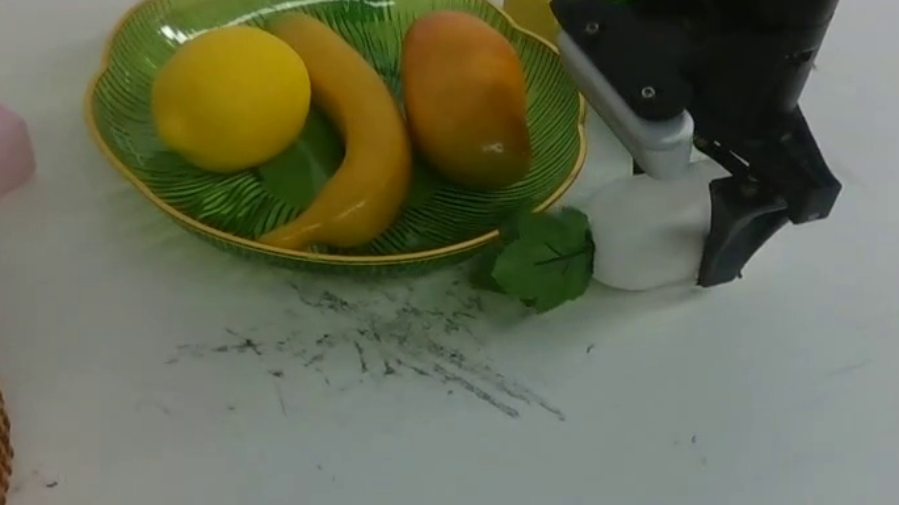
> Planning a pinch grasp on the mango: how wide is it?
59 mm wide.
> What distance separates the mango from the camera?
572 mm from the camera.
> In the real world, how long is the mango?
around 93 mm
